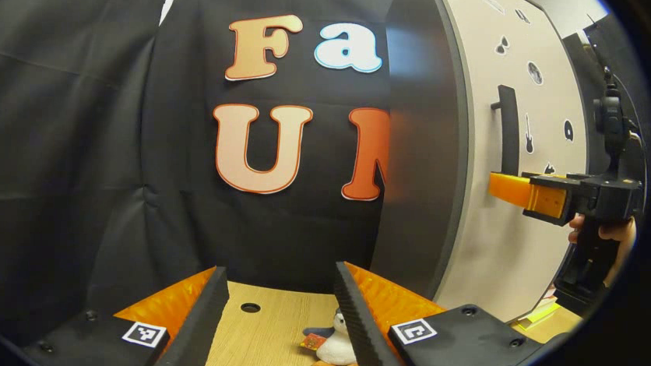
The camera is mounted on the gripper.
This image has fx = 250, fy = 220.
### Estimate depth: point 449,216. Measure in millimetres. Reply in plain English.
That's 282 mm.

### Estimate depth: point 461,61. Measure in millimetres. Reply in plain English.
That's 256 mm.

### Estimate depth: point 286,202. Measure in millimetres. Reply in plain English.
That's 701 mm.

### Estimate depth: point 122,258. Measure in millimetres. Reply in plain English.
That's 541 mm.

